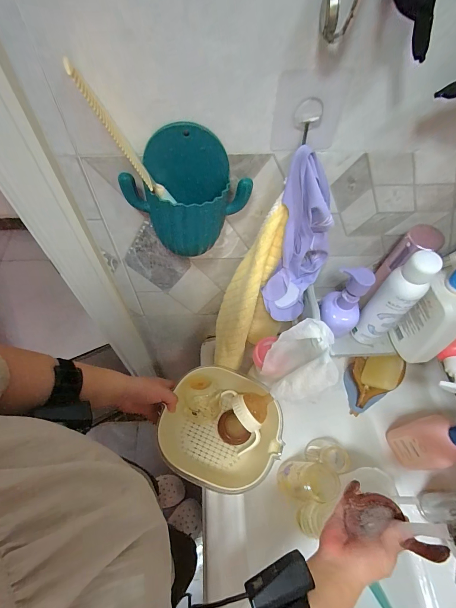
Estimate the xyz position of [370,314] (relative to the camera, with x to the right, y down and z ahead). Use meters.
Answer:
(0.210, 0.023, 0.446)

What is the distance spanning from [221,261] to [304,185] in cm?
16.5

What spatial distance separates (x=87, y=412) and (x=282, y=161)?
396 mm

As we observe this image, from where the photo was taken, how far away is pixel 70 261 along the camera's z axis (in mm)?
443

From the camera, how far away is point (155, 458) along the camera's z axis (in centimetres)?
106.1

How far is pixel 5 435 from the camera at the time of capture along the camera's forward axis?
21.0cm

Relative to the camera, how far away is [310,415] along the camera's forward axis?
632mm

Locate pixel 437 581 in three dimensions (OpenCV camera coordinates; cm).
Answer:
(35.9, 47.8, 43.4)

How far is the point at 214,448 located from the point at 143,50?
1.704 ft

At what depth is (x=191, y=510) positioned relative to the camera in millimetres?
1012

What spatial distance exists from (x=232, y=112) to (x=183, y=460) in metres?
0.492

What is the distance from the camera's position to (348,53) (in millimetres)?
278

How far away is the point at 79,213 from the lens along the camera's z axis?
0.378m

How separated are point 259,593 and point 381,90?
1.617ft

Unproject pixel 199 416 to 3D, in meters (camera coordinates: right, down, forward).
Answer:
(-0.056, 0.219, 0.518)

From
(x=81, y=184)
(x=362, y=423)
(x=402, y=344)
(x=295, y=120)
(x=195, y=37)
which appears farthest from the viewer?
(x=362, y=423)

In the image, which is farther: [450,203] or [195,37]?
[450,203]

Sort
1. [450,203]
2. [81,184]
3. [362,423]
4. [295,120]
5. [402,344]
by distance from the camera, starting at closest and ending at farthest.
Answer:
[295,120] < [81,184] < [450,203] < [402,344] < [362,423]

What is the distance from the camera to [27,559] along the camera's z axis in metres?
0.159

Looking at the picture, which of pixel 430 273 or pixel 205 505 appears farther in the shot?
pixel 205 505

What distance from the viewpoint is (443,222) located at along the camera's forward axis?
42.7 centimetres

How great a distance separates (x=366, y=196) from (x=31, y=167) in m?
0.383

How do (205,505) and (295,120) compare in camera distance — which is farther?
(205,505)
